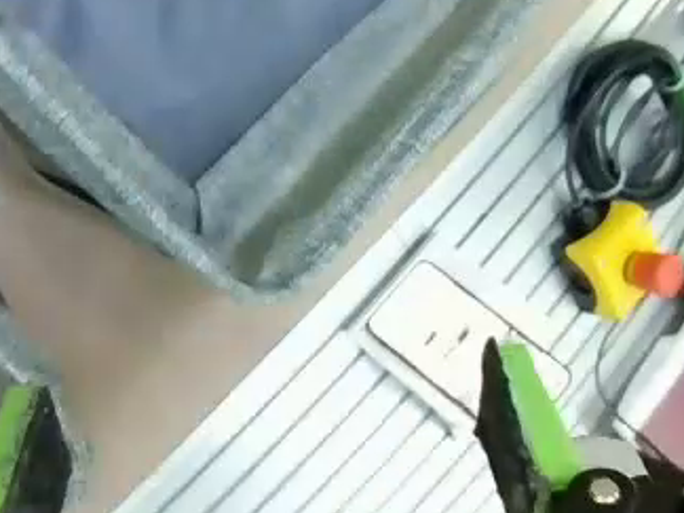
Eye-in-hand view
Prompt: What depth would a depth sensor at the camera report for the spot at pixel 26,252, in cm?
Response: 34.4 cm.

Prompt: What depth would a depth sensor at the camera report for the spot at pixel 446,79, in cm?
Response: 35.2 cm.

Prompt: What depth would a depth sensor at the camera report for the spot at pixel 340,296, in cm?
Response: 58.1 cm.

